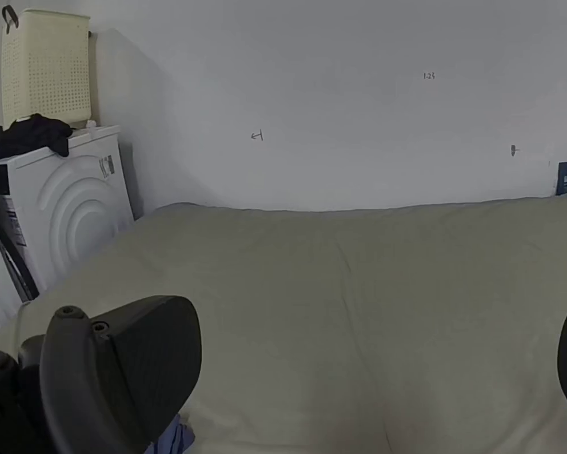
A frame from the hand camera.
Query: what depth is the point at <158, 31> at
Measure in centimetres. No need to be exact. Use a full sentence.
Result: From the viewpoint of this photo, the point at <158, 31> is 112 centimetres away.
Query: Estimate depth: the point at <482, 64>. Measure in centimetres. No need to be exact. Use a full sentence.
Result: Relative to the camera, the point at <482, 64> sits at a depth of 85 centimetres.
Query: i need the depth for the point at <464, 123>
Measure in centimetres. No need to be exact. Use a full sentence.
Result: From the viewpoint of this photo, the point at <464, 123> is 96 centimetres away.
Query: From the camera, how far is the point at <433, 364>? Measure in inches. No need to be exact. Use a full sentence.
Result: The camera sees the point at <433, 364> at a depth of 19 inches.
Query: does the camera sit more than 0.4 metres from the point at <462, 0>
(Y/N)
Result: Y
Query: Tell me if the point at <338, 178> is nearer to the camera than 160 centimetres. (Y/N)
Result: Y
